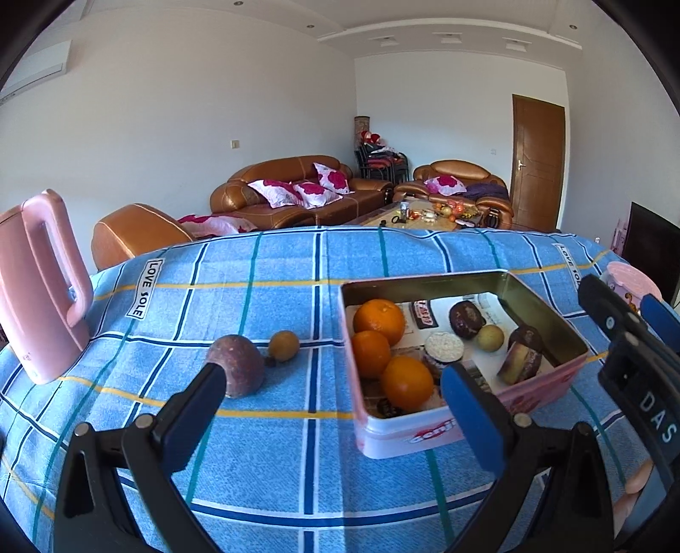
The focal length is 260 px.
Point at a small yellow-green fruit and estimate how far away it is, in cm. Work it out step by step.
Position in the image: (284, 344)
Edges: (274, 358), (293, 332)
Apparent size = √((293 - 274)² + (358 - 332)²) = 32 px
True size ≈ 2.8 cm
Distance = focal length · true size / apparent size = 260 · 2.8 / 32 = 22.8 cm
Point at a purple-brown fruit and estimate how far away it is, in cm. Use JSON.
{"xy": [242, 361], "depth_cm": 17.2}
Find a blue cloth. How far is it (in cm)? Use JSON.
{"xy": [279, 477], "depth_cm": 12.8}
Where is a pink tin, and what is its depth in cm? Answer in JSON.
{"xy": [381, 438], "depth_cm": 12.3}
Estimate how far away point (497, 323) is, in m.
0.242
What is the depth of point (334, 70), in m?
2.962
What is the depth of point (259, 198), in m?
2.134
